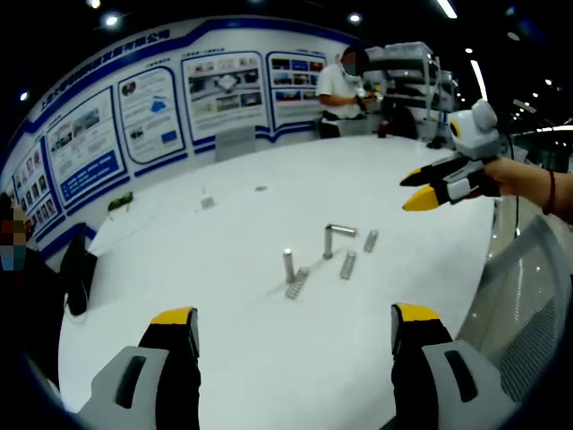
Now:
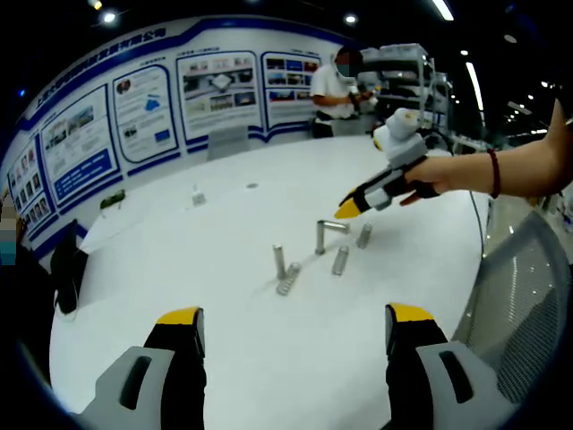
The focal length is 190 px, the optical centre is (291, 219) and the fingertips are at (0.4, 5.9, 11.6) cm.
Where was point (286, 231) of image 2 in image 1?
[294, 235]
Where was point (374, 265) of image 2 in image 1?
[381, 269]
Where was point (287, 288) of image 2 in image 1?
[296, 292]
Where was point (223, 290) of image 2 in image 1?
[232, 294]
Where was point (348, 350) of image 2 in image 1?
[354, 352]
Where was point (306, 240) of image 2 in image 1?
[314, 244]
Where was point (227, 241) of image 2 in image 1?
[236, 245]
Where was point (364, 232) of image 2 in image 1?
[371, 237]
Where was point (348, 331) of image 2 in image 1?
[355, 334]
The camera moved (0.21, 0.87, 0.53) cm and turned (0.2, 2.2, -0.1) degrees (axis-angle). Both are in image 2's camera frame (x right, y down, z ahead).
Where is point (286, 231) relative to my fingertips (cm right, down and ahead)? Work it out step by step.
Match in image 1: (294, 235)
Lens distortion: small
Corrected for the turn = (294, 235) rotated by (-0.2, -2.2, 0.1) degrees = (287, 236)
Parallax in y = 236 - 231 = 5 px, too small to triangulate
Depth ≈ 36.1 cm
Right of the camera ≈ -0.8 cm
Down from the camera ≈ 2.3 cm
Offset = (right, down, depth) - fingertips = (-0.8, 2.3, 36.1) - (0.4, 5.9, 11.6) = (-1.2, -3.6, 24.5) cm
Would closing now pinch that exact spot? no
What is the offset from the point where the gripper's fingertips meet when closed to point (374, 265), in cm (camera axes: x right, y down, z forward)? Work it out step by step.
Match in image 1: (381, 269)
Lens distortion: small
Corrected for the turn = (381, 269) rotated by (-0.2, -2.2, 0.1) degrees = (372, 269)
Parallax in y = 269 - 265 = 4 px, too small to triangulate
Depth ≈ 26.5 cm
Right of the camera ≈ 12.8 cm
Down from the camera ≈ 7.1 cm
Offset = (right, down, depth) - fingertips = (12.8, 7.1, 26.5) - (0.4, 5.9, 11.6) = (12.4, 1.2, 14.9) cm
Would closing now pinch that exact spot? no
